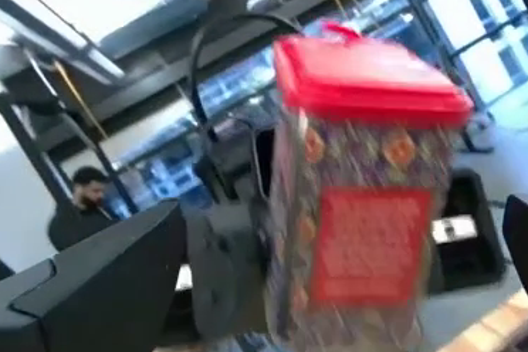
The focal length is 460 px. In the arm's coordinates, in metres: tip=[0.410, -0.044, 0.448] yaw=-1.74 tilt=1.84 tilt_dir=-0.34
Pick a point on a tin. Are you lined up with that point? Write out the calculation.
Tin: pixel (358, 217)
Going straight down, the gripper lands at: (358, 222)
Error right in the picture: about 0.000 m
Error up in the picture: about 0.010 m
Picture right, in the arm's axes = (cos(yaw), sin(yaw)) = (cos(-1.74), sin(-1.74)) = (-0.168, -0.986)
Picture up, in the arm's axes = (-sin(yaw), cos(yaw)) = (0.986, -0.168)
Move = error right * picture right + error up * picture up = 0.000 * (-0.168, -0.986) + 0.010 * (0.986, -0.168) = (0.010, -0.002) m
Target = tip + move = (0.410, -0.044) + (0.010, -0.002) = (0.420, -0.046) m
Distance to move = sqrt(0.010^2 + (-0.002)^2) = 0.010 m
Lined up (within 0.02 m)? 0.010 < 0.02, so yes
